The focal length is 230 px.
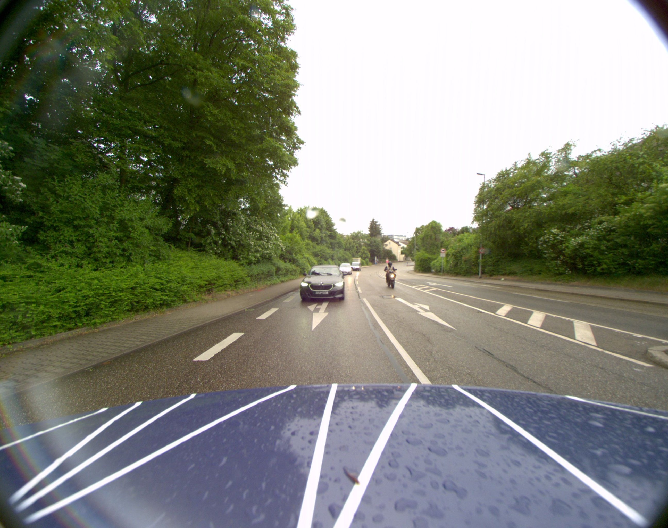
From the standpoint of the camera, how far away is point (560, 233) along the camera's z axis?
49.8ft

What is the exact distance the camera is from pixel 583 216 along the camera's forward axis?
15.1 m

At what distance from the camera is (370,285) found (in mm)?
16987

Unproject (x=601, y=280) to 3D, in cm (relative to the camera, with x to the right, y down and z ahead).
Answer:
(1503, 79, 1322)

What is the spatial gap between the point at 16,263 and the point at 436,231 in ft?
167

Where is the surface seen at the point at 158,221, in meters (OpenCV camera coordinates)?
(-6.68, -1.68, 8.84)

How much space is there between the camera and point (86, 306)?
5.11 metres

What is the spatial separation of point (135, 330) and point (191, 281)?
246 cm

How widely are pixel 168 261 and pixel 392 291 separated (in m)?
10.5

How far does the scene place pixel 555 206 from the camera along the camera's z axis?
14.8 meters

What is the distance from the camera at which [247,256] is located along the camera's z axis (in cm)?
1333

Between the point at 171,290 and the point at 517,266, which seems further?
the point at 517,266

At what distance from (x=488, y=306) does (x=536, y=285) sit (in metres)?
11.2

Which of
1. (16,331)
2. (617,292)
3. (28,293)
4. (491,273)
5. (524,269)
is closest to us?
(16,331)

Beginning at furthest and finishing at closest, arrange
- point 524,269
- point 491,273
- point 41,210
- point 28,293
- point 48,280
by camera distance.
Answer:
point 491,273
point 524,269
point 41,210
point 48,280
point 28,293

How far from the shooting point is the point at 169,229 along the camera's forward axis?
25.1 ft

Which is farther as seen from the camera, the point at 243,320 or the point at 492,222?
the point at 492,222

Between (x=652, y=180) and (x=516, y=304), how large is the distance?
30.8 ft

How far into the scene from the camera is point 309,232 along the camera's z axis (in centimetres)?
4603

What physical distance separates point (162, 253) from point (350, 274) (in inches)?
951

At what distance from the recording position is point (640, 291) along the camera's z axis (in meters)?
11.1

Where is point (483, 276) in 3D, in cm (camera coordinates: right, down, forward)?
(1467, 98, 2329)

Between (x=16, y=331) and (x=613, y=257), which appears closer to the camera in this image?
(x=16, y=331)
